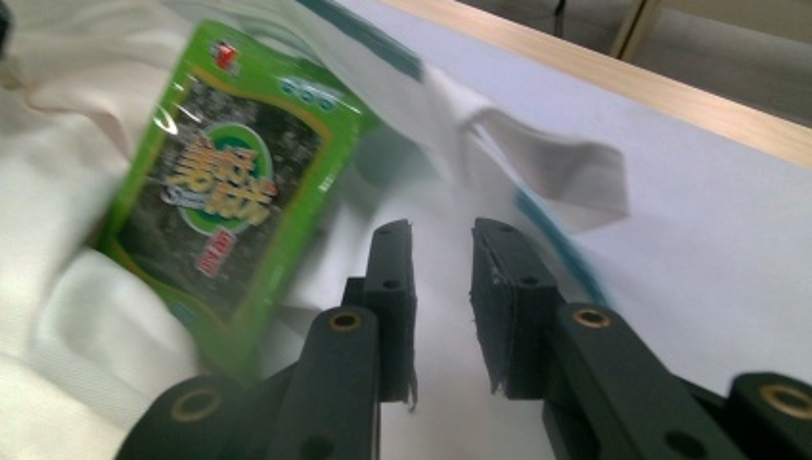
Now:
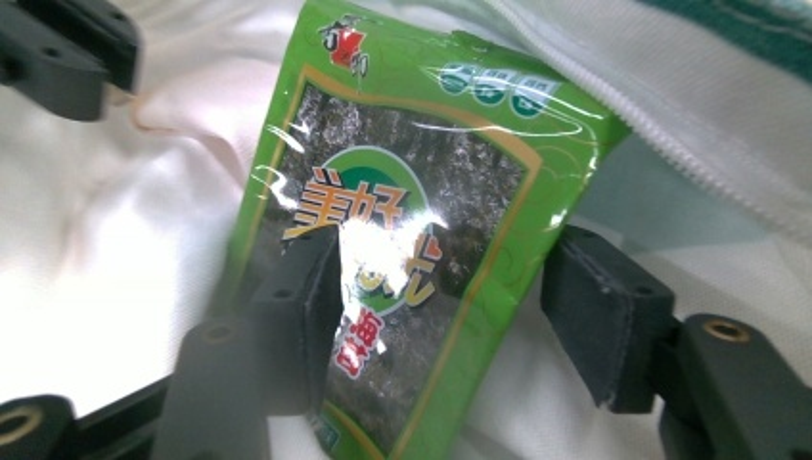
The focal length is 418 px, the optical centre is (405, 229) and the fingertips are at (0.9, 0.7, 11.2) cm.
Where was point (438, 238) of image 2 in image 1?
[274, 182]
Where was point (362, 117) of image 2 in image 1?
[232, 104]
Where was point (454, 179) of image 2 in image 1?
[286, 144]
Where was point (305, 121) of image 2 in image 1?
[191, 105]
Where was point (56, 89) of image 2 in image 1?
out of view
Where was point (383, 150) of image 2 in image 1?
[244, 126]
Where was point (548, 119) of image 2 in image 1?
[337, 113]
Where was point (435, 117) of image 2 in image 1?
[277, 107]
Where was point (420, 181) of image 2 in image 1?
[266, 146]
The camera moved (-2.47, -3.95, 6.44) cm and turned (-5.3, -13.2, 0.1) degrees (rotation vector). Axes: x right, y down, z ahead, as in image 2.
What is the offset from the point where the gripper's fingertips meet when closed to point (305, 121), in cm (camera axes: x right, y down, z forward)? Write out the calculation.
In image 1: (191, 105)
Lens distortion: small
With the camera's turn undone = (191, 105) rotated by (5.3, 13.2, -0.1) degrees = (297, 74)
Parallax in y = 74 - 121 = -47 px
Pixels from centre = 74 - 229 = -155 px
Depth = (focal length * move down - pixels from centre * move ahead) / parallax = (418 * (-3.95) - (-155) * 6.44) / (-47) = (-1651.1 - (-998.2)) / (-47) = -652.9 / (-47) = 13.9 cm
Right of the camera = (x - centre x) * depth / focal length = (305 - 405) * 13.9 / 418 = -3.3 cm
Down from the camera = (y - centre y) * depth / focal length = (121 - 229) * 13.9 / 418 = -3.6 cm
Offset = (right, down, depth) - fingertips = (-3.3, -3.6, 13.9) - (0.9, 0.7, 11.2) = (-4.2, -4.3, 2.7) cm
Would closing now pinch that exact spot? no
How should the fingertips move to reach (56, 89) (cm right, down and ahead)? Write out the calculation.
In image 1: out of view, so can't triangulate
Estimated depth ~ 11.3 cm
Right of the camera = (x - centre x) * depth / focal length = (56 - 405) * 11.3 / 418 = -9.4 cm
Down from the camera = (y - centre y) * depth / focal length = (89 - 229) * 11.3 / 418 = -3.8 cm
Offset = (right, down, depth) - fingertips = (-9.4, -3.8, 11.3) - (0.9, 0.7, 11.2) = (-10.3, -4.5, 0.1) cm
Would closing now pinch that exact spot? no
